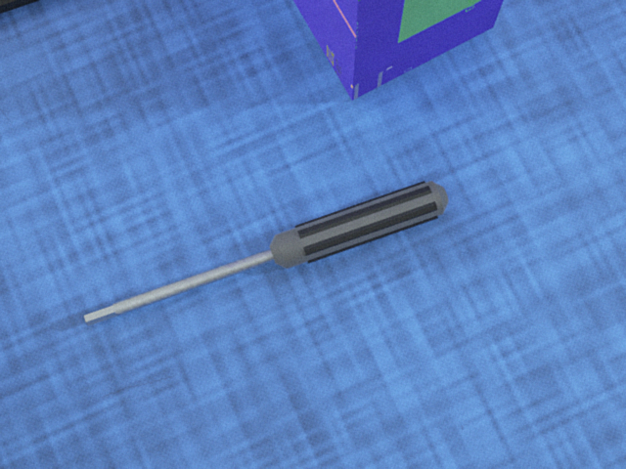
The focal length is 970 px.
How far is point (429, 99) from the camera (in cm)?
33.1
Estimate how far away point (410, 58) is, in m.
0.321
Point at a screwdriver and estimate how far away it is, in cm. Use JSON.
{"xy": [309, 241], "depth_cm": 30.8}
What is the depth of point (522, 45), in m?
0.334
